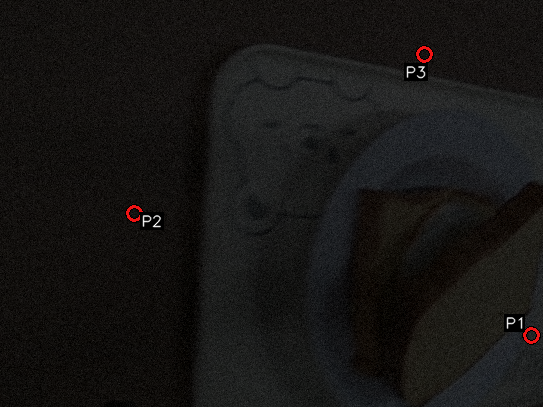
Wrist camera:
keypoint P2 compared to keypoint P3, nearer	Keypoint P2
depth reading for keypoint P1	0.506 m
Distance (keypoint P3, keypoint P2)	0.229 m
